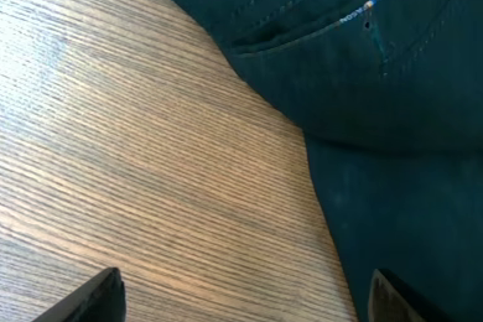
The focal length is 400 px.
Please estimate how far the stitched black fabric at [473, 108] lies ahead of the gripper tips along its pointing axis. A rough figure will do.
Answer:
3 inches
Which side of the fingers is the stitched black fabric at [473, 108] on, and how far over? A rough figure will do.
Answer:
4 inches right
